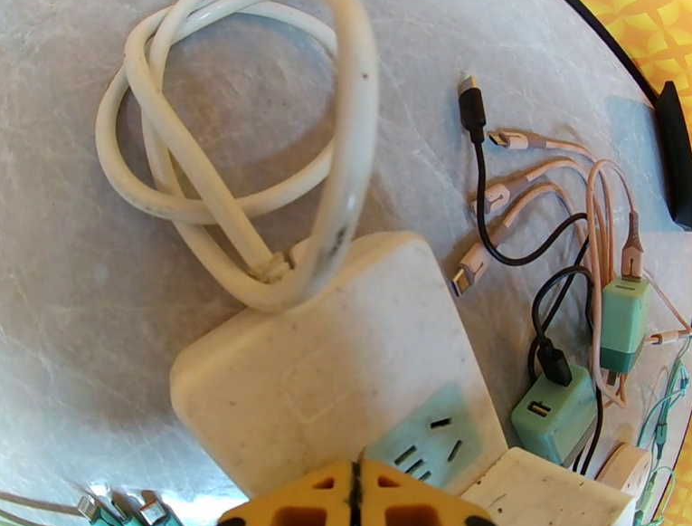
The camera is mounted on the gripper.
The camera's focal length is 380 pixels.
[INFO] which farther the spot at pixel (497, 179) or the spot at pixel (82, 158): The spot at pixel (497, 179).
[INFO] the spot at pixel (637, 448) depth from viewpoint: 0.213 meters.
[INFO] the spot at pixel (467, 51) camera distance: 0.148 meters.
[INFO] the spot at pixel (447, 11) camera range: 0.144 meters.
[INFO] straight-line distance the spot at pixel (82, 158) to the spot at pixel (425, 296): 0.107 meters.
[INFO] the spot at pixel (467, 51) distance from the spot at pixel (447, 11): 0.023 meters.
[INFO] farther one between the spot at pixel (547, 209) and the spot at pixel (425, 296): The spot at pixel (547, 209).
